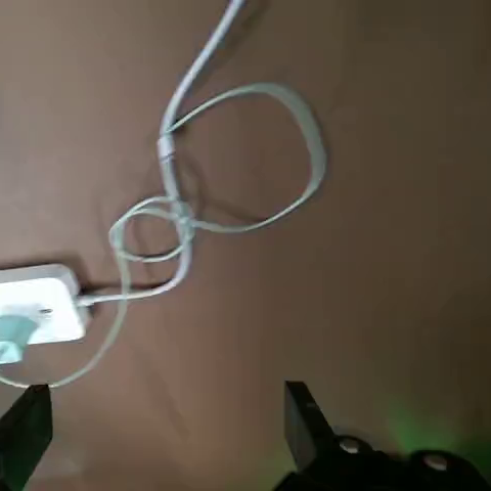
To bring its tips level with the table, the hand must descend 24.5 cm.
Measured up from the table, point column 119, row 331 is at 0.0 cm.
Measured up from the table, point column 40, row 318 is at 2.9 cm.
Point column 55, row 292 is 2.9 cm above the table.
